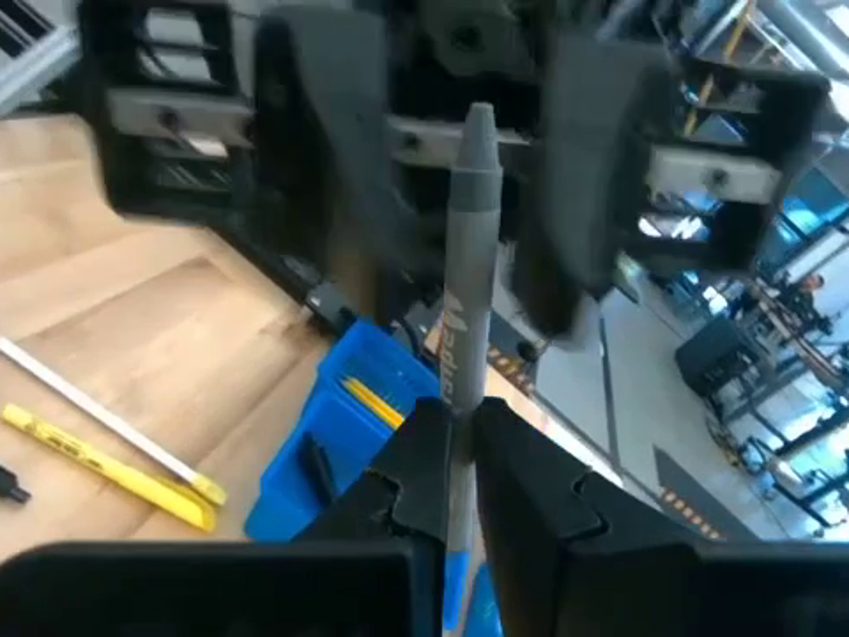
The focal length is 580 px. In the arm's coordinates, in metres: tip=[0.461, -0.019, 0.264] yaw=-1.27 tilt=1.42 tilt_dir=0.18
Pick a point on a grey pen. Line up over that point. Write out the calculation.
Grey pen: at (466, 266)
Where the gripper would land: below the picture
Error right in the picture: about -0.021 m
Error up in the picture: about -0.001 m
Picture right, in the arm's axes = (cos(yaw), sin(yaw)) = (cos(-1.27), sin(-1.27)) = (0.296, -0.955)
Picture up, in the arm's axes = (-sin(yaw), cos(yaw)) = (0.955, 0.296)
Move = error right * picture right + error up * picture up = -0.021 * (0.296, -0.955) + (-0.001) * (0.955, 0.296) = (-0.007, 0.020) m
New position = tip + move = (0.461, -0.019) + (-0.007, 0.020) = (0.454, 0.001) m
Length of the move = sqrt((-0.007)^2 + 0.020^2) = 0.021 m
Lined up before the move (within 0.02 m)? 0.021 >= 0.02, so no
